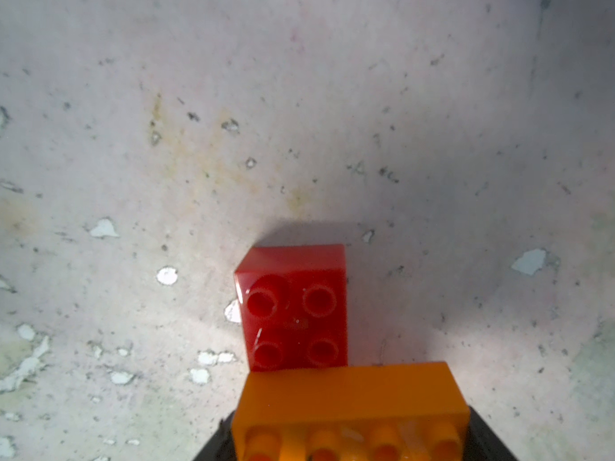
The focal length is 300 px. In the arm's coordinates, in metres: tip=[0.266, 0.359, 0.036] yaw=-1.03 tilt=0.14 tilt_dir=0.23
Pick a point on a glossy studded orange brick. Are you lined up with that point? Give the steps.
Glossy studded orange brick: pixel (341, 434)
Going straight down, the gripper lands at: (345, 418)
Offset right in the picture ≈ -0.002 m
Offset up in the picture ≈ 0.010 m (as if seen from straight overhead; perspective puts the point's pixel below the landing spot)
Picture right, in the arm's axes = (cos(yaw), sin(yaw)) = (cos(-1.03), sin(-1.03)) = (0.515, -0.857)
Picture up, in the arm's axes = (-sin(yaw), cos(yaw)) = (0.857, 0.515)
Move = offset right · picture right + offset up · picture up = -0.002 · (0.515, -0.857) + 0.010 · (0.857, 0.515) = (0.008, 0.007) m
Goal = tip + move = (0.266, 0.359) + (0.008, 0.007) = (0.274, 0.366) m
Length of the move = √(0.008² + 0.007²) = 0.011 m
Lined up (within 0.02 m)? 0.011 < 0.02, so yes
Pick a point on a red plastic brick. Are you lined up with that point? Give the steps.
Red plastic brick: pixel (291, 280)
Going straight down, the gripper lands at: (345, 418)
Offset right in the picture ≈ -0.015 m
Offset up in the picture ≈ 0.043 m
Picture right, in the arm's axes = (cos(yaw), sin(yaw)) = (cos(-1.03), sin(-1.03)) = (0.515, -0.857)
Picture up, in the arm's axes = (-sin(yaw), cos(yaw)) = (0.857, 0.515)
Move = offset right · picture right + offset up · picture up = -0.015 · (0.515, -0.857) + 0.043 · (0.857, 0.515) = (0.029, 0.035) m
Goal = tip + move = (0.266, 0.359) + (0.029, 0.035) = (0.295, 0.394) m
Length of the move = √(0.029² + 0.035²) = 0.045 m
Lined up (within 0.02 m)? 0.045 ≥ 0.02, so no
